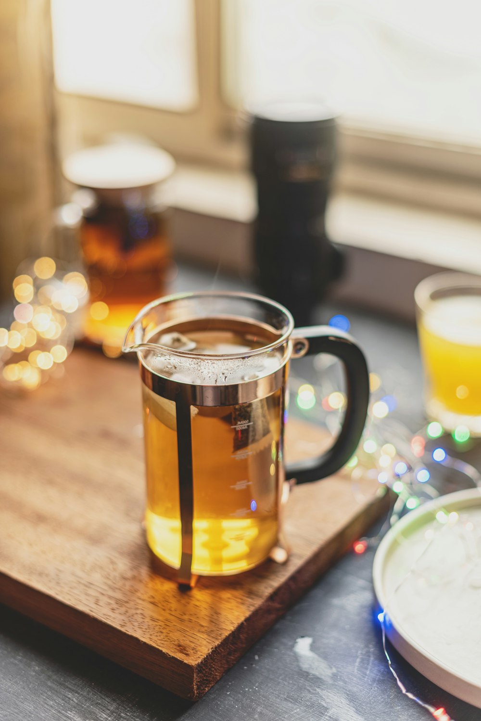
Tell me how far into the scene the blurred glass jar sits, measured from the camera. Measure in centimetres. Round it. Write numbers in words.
one hundred centimetres
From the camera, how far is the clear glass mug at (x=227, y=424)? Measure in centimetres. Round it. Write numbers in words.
seventy-two centimetres
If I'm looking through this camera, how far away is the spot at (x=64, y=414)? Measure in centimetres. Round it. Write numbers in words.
ninety-four centimetres
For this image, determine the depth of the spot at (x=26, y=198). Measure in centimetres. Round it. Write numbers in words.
one hundred twenty-one centimetres
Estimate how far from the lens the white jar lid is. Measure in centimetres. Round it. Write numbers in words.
one hundred two centimetres
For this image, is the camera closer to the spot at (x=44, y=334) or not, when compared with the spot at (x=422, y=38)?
yes
